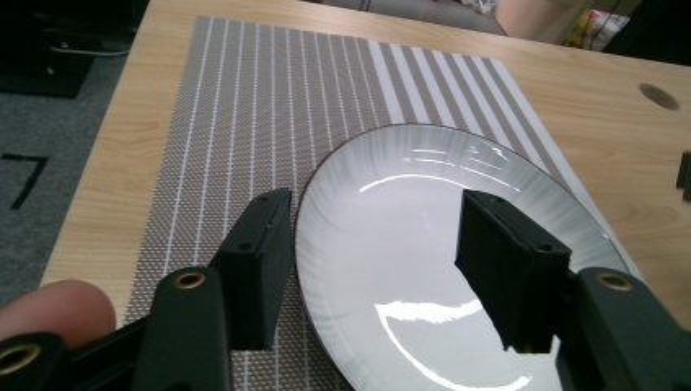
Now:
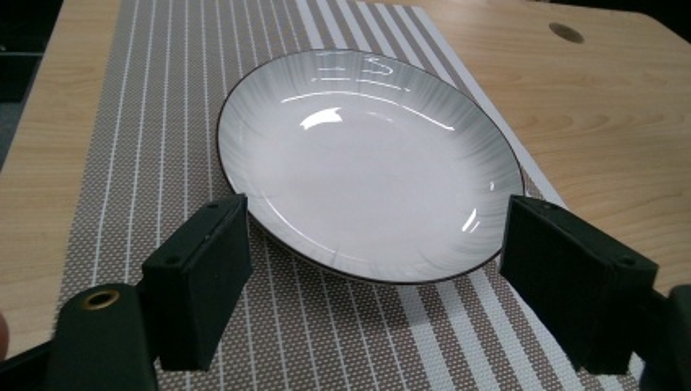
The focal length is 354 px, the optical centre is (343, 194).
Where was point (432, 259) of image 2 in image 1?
out of view
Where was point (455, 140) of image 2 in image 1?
hidden
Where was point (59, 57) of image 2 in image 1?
[124, 110]
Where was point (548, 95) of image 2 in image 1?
[645, 178]
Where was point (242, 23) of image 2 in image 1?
[313, 74]
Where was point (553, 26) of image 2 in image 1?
[643, 88]
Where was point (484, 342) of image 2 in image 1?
out of view
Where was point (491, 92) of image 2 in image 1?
[581, 172]
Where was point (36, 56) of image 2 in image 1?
[94, 54]
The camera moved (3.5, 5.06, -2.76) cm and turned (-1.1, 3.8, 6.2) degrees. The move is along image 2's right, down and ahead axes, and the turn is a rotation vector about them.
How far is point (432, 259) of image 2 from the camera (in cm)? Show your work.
Same point in image 1: out of view, so can't triangulate
Estimated depth ≈ 18.5 cm
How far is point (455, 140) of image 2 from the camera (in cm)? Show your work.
Same point in image 1: hidden, so can't triangulate
Estimated depth ≈ 24.9 cm
